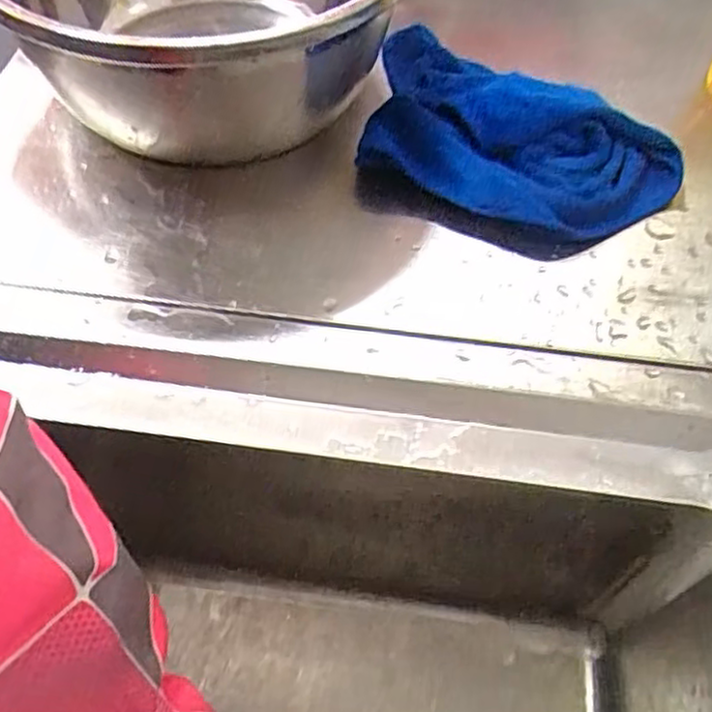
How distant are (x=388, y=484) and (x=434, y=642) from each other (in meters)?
0.202

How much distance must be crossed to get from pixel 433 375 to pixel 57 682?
0.722 ft

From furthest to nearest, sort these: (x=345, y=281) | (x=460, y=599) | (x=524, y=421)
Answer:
(x=460, y=599), (x=345, y=281), (x=524, y=421)

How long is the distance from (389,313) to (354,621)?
9.76 inches

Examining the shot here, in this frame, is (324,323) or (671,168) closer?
(324,323)

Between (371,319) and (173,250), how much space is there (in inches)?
4.84

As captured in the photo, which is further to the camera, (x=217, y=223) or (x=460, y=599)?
(x=460, y=599)

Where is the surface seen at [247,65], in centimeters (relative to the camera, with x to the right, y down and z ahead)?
(-5.7, -15.2, 37.8)

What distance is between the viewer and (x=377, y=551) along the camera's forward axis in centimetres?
46.5

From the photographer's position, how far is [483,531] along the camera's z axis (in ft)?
1.370

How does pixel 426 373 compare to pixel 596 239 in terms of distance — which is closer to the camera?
pixel 426 373

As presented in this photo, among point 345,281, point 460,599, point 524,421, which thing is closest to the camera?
point 524,421

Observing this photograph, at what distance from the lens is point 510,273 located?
16.89 inches

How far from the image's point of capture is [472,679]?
508 millimetres

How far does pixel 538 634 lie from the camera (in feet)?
1.697

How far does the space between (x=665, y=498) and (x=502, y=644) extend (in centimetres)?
22.3

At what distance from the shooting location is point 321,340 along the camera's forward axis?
0.389m

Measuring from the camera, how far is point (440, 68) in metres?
0.479

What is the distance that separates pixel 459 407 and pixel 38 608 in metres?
0.212

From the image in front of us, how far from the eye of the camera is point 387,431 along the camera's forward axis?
0.366m

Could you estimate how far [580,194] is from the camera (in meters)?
0.442

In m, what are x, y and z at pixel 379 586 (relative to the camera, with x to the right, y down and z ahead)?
(0.017, 0.163, 0.511)

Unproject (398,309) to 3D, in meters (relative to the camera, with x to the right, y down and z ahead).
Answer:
(0.024, -0.026, 0.405)
